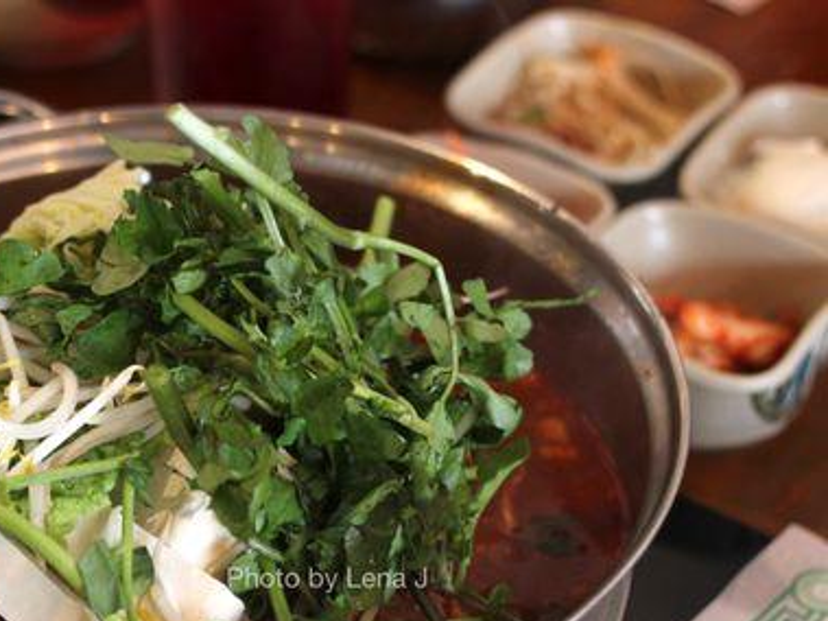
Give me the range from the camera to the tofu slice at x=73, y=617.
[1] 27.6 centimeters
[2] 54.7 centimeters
2
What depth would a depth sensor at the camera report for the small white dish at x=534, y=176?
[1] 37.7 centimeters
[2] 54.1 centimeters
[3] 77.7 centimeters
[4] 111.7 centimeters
3
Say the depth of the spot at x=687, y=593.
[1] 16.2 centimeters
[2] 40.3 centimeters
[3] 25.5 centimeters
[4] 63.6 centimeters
4
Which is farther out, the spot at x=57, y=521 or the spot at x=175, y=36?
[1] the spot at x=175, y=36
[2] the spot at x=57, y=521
1
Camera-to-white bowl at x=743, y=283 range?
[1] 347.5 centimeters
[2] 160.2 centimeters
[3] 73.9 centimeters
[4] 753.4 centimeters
3
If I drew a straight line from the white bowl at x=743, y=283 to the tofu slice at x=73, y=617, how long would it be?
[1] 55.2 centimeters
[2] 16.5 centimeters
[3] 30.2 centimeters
3
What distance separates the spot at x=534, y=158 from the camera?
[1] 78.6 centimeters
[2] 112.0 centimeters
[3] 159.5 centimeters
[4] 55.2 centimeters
1
